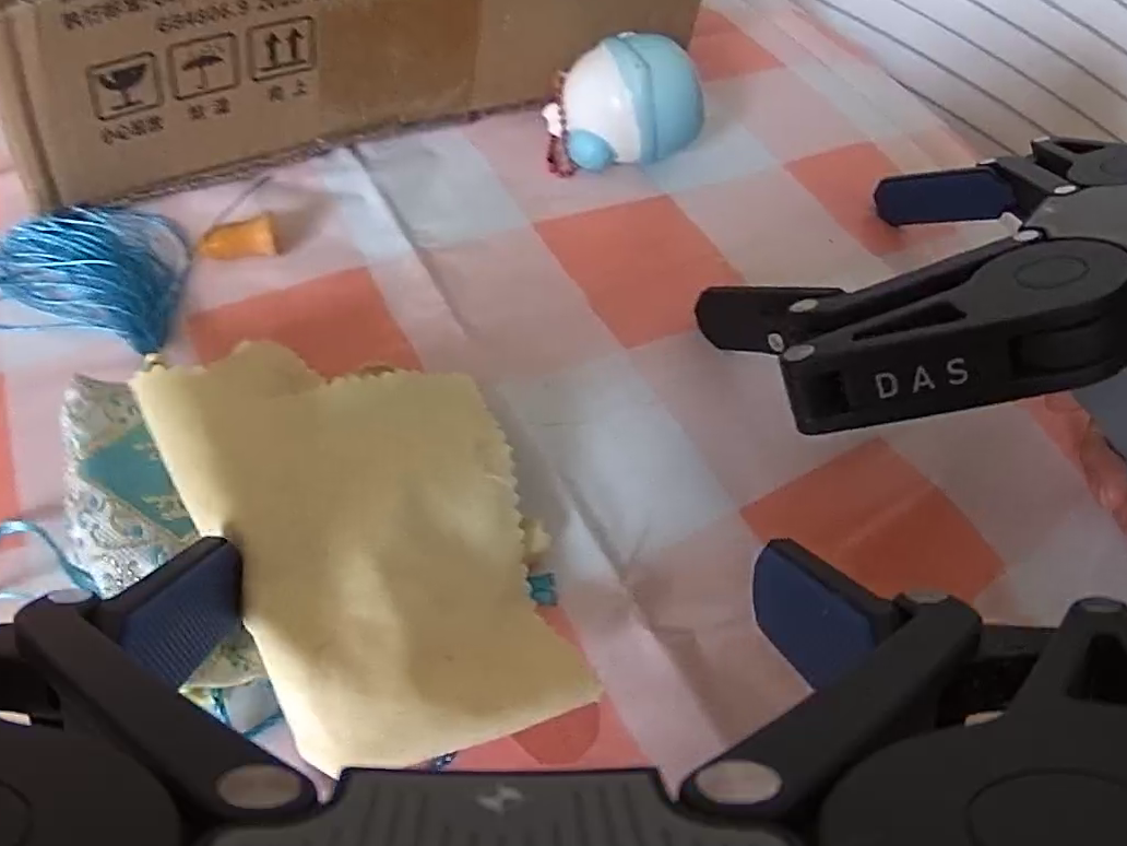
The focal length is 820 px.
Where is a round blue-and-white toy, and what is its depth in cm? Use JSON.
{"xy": [635, 102], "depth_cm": 25.4}
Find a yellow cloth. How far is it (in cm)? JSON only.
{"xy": [378, 528], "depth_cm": 15.3}
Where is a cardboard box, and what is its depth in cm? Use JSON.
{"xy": [345, 36], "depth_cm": 23.3}
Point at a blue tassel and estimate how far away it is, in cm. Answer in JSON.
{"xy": [83, 277], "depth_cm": 21.7}
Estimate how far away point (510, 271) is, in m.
0.243
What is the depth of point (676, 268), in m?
0.253
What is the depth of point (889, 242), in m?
0.275
